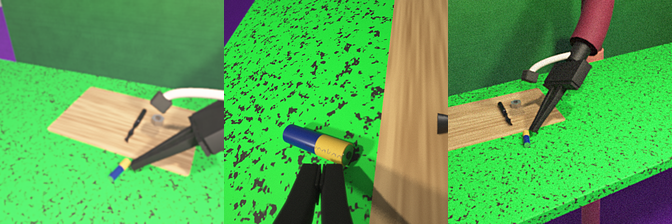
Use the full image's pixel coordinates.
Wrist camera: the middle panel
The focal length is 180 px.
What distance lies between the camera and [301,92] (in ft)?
0.54

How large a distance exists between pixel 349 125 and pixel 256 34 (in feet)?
0.73

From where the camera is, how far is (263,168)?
0.450 feet

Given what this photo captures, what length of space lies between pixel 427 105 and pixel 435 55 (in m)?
0.04

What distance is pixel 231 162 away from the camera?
153 millimetres

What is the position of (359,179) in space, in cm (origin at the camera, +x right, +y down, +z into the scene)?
(1.4, 3.9, 10.7)

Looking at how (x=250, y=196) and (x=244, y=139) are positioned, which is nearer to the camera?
(x=250, y=196)

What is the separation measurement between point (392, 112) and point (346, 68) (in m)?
0.06

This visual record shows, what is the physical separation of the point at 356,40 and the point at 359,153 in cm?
11.2

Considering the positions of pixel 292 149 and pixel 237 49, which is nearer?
pixel 292 149

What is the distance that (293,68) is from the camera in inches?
7.44

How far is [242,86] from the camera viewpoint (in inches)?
8.16

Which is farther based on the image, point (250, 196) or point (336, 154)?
point (250, 196)

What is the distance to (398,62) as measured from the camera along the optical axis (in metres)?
0.14

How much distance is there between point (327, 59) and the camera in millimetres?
175

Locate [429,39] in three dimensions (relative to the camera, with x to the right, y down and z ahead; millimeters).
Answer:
(72, -56, 138)

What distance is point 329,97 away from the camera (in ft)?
0.49
